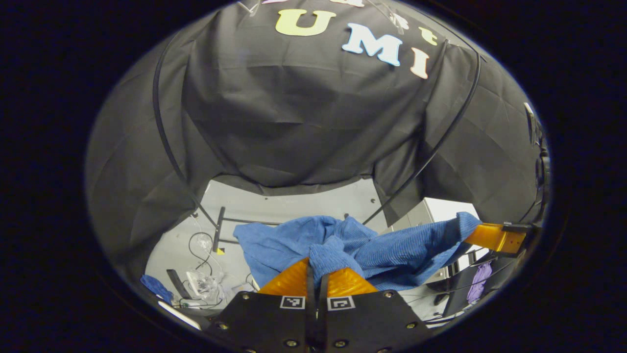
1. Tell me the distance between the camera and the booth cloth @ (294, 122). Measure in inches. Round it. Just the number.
30
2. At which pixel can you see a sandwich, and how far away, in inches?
Not in the image.
